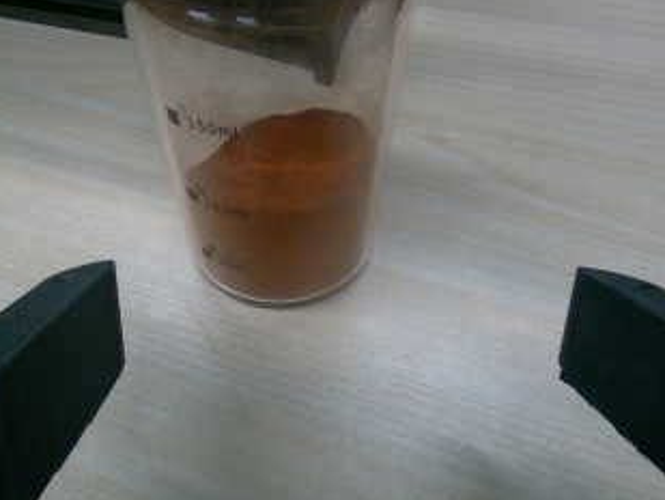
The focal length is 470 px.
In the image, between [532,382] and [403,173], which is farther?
[403,173]

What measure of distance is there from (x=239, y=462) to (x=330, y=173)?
8.6cm

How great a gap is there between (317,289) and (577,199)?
12.7cm

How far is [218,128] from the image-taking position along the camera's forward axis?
114 millimetres

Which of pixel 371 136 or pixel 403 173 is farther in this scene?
pixel 403 173

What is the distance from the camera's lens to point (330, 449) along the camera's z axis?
136 millimetres

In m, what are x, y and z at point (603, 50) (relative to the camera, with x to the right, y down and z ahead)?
(0.166, -0.123, 0.300)

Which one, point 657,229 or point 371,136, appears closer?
point 371,136

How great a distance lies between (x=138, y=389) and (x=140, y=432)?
14 millimetres

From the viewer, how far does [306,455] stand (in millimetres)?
135

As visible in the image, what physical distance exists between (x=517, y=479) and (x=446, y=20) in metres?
0.284

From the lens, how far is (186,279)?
0.559 ft

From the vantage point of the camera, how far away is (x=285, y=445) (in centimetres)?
13.6

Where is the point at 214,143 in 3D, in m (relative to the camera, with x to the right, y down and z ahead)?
(-0.031, -0.027, 0.118)

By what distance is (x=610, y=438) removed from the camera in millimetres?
145

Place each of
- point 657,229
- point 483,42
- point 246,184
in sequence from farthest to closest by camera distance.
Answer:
point 483,42 → point 657,229 → point 246,184

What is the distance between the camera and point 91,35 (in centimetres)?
28.1

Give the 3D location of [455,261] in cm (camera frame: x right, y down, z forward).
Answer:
(4.7, 0.5, 18.5)

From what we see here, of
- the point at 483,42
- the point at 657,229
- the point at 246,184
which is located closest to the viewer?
the point at 246,184

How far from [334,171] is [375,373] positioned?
68 mm

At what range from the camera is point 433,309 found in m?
0.170

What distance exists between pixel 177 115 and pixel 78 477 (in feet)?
0.338

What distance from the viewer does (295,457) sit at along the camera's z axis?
134 millimetres
